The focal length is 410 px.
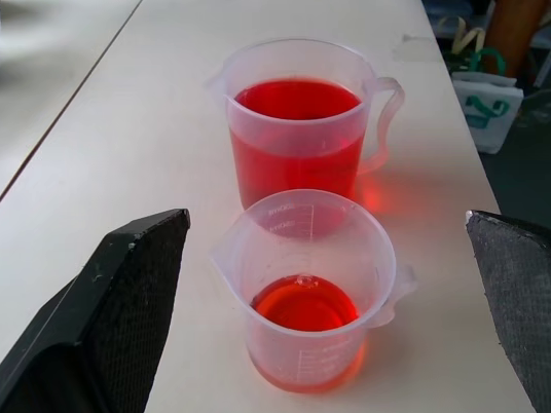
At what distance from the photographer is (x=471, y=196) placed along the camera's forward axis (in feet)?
0.95

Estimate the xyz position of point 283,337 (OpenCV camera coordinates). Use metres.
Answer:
(0.003, 0.051, 0.159)

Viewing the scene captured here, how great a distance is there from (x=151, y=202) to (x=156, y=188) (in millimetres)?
14

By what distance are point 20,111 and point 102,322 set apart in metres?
0.39

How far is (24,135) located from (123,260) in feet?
1.13

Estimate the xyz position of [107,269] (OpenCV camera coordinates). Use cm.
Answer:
(-2.8, 1.1, 6.8)

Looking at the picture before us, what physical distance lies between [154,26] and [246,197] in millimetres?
325

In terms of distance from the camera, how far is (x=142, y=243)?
7.6 cm

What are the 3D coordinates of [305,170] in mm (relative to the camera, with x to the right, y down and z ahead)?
(17, -20, 224)

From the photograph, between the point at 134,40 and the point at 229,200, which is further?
the point at 134,40

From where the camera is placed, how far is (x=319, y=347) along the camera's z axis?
163 mm

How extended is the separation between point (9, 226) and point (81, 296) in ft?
0.88

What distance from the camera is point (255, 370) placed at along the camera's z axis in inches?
8.52

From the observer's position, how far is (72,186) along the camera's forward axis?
12.22 inches

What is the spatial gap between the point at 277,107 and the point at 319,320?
13.7cm

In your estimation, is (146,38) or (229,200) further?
(146,38)

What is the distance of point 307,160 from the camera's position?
21.9cm

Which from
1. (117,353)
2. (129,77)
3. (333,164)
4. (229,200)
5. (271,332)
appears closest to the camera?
(117,353)

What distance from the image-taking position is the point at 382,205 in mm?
285

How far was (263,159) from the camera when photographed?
0.22 metres

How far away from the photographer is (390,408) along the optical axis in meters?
0.20

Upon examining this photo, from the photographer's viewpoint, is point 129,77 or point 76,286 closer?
point 76,286

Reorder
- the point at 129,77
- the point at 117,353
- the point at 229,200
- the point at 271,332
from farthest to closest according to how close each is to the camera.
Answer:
the point at 129,77 → the point at 229,200 → the point at 271,332 → the point at 117,353
